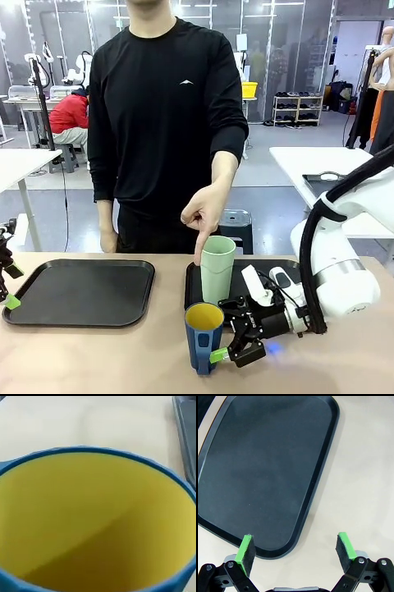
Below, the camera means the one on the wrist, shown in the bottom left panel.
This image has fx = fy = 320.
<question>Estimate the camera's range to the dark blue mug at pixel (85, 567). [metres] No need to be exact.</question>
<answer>0.16 m</answer>
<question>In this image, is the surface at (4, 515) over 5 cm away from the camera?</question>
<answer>yes</answer>
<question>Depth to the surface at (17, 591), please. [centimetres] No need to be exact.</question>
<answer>8 cm</answer>
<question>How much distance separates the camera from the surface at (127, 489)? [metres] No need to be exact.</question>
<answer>0.14 m</answer>
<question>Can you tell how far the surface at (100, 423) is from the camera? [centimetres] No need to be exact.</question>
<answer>44 cm</answer>
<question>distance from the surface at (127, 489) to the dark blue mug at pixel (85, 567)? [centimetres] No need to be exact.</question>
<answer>5 cm</answer>
